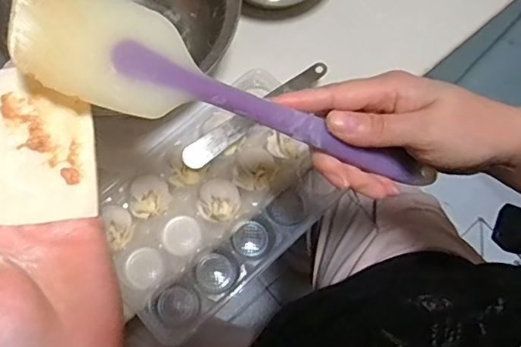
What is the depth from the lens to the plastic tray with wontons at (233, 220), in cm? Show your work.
Opposite edges: (321, 62), (163, 343)
True size across the line of sight ≈ 28.1 cm
Size in pixels = √((321 - 163)² + (343 - 62)²) = 322 px
Focal length ≈ 520 px
Depth = focal length · true size / size in pixels = 520 · 28.1 / 322 = 45.4 cm
